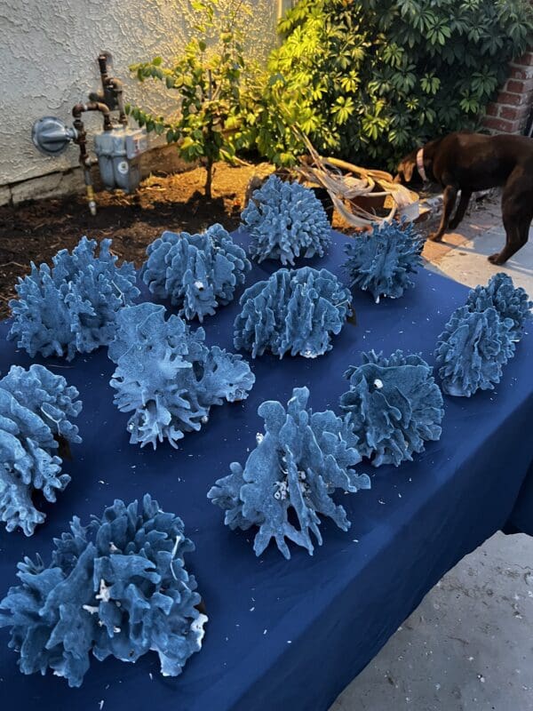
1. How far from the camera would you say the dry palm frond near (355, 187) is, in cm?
about 294.1 centimeters
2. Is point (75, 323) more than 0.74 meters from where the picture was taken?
yes
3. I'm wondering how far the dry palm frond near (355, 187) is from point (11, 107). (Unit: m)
about 1.150 meters
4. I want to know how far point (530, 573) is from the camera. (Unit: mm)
about 2034 millimeters
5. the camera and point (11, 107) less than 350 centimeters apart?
yes
